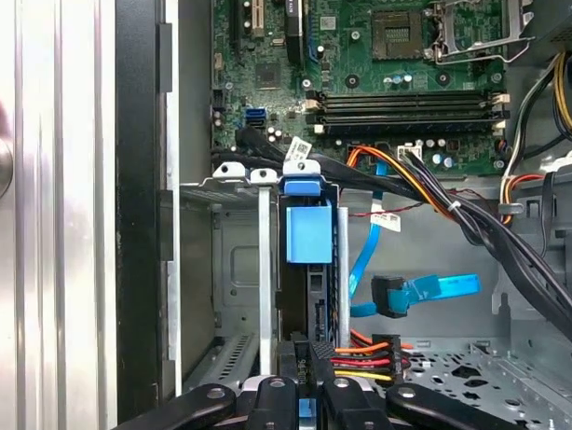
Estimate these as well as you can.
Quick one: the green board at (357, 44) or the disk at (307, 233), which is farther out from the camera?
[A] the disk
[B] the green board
[B] the green board
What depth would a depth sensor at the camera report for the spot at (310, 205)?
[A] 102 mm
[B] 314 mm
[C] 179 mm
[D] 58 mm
[C] 179 mm
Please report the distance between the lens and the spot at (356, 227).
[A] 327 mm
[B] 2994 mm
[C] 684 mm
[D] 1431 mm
[A] 327 mm
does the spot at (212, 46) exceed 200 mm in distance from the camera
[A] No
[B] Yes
[B] Yes
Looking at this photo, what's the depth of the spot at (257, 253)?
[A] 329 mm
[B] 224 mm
[A] 329 mm
